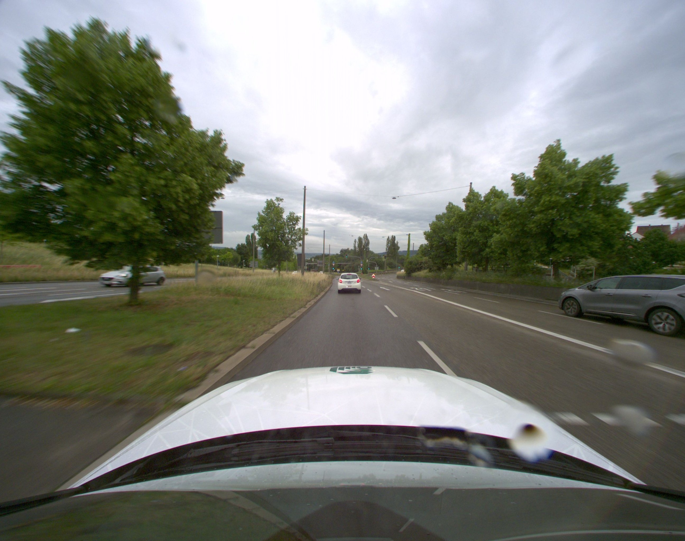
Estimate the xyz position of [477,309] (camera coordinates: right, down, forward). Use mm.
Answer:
(5215, 1629, 10285)

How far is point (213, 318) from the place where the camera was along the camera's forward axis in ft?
23.3

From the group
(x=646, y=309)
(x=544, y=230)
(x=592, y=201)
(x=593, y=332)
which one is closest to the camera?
(x=593, y=332)

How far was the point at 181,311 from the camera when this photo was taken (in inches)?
299

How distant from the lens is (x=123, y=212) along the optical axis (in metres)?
6.31

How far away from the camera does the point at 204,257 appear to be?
937 centimetres

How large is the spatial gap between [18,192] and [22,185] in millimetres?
1029

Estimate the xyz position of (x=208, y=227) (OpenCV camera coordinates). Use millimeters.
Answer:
(-4652, -1362, 8576)

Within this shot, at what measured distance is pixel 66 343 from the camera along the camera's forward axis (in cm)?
436

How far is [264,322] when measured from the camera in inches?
269

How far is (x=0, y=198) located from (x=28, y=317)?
112 inches

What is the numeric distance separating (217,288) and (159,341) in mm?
8390

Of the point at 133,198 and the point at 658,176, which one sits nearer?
the point at 133,198

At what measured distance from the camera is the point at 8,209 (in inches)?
244

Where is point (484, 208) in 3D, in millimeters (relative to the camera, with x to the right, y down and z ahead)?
(13283, -5825, 24853)

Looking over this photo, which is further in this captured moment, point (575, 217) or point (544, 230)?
point (544, 230)

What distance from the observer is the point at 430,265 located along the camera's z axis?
4370cm

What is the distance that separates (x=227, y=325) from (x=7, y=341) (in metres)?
3.47

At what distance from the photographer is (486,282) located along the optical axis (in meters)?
23.2

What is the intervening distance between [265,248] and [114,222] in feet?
59.5

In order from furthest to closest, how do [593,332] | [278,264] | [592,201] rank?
[278,264] → [592,201] → [593,332]

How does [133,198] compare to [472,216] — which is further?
[472,216]

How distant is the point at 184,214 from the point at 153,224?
3.93ft
